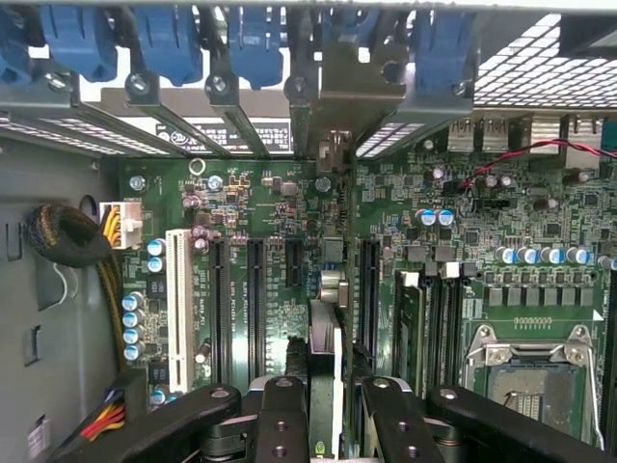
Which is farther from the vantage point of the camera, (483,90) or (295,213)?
(295,213)

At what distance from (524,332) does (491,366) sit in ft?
0.089

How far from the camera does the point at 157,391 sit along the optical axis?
0.684 feet

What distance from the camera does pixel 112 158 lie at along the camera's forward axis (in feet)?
0.659

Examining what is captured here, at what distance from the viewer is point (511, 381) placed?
0.707 feet

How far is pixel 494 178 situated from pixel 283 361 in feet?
0.492

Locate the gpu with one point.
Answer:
(326, 338)

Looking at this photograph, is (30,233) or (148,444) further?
(30,233)

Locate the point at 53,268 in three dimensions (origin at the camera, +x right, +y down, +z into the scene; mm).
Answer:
(-109, 14, 161)

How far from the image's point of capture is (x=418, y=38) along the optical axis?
0.274 feet

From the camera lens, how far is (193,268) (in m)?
0.207

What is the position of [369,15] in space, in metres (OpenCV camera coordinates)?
(0.014, -0.048, 0.083)

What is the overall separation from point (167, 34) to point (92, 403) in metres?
0.187

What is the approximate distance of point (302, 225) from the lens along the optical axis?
20.8 cm

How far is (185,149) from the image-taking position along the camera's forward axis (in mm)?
180

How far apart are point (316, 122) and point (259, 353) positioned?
140 millimetres

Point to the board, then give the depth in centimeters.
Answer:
(288, 192), 20.5 centimeters

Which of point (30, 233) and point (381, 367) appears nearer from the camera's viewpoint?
point (30, 233)

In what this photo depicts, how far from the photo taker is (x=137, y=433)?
0.082 meters
